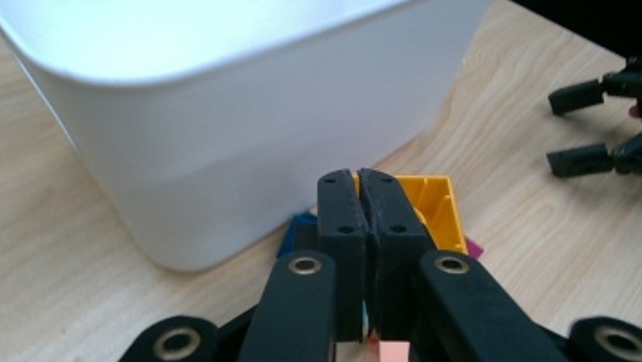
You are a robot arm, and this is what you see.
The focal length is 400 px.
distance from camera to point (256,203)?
about 8.0 inches

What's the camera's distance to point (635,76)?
about 12.6 inches

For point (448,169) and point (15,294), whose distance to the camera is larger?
point (448,169)

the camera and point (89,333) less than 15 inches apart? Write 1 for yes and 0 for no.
1

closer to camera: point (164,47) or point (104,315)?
point (104,315)

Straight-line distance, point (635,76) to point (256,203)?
about 12.8 inches

